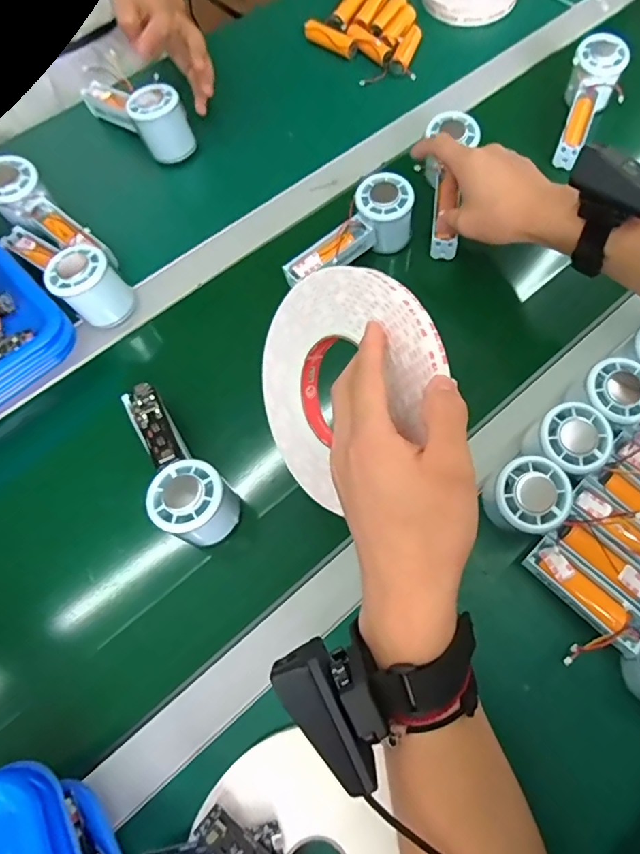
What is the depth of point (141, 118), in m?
0.551
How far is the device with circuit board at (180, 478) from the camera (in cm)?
43.0
